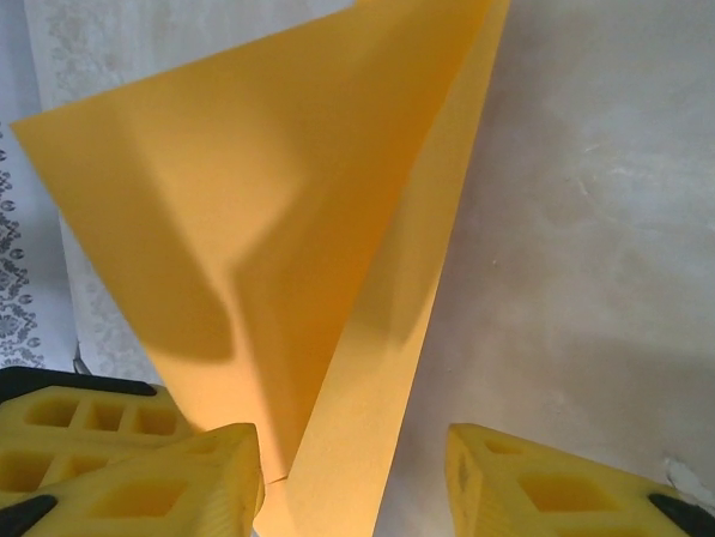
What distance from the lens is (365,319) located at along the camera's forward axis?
0.333ft

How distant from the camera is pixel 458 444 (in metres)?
0.08

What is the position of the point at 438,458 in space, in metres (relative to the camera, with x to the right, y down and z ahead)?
(0.023, 0.053, 0.132)

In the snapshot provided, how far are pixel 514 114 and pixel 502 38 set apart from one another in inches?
0.61

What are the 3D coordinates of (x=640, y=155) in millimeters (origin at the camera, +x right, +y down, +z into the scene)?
(49, -20, 82)

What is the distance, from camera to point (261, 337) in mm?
102

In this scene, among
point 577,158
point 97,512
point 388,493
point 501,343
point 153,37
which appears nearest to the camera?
point 97,512

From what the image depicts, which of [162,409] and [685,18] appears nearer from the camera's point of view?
[685,18]

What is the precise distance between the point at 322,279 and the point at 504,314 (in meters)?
0.04

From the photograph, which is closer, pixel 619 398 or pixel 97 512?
pixel 97 512

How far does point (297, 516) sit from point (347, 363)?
5.7 centimetres

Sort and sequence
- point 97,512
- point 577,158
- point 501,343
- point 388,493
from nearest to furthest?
point 97,512, point 577,158, point 501,343, point 388,493

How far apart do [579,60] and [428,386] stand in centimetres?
8.6

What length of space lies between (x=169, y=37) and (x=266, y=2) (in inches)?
3.51

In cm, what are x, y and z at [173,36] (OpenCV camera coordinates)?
(-8.6, -10.9, 21.8)

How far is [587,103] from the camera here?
3.40 inches

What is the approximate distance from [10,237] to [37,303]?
88 mm

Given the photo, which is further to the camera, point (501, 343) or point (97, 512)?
point (501, 343)

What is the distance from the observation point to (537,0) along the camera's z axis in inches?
3.55

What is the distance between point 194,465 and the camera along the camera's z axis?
7.2cm

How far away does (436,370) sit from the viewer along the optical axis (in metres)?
0.13

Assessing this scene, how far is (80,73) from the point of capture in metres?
0.36

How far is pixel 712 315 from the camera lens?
0.08 meters
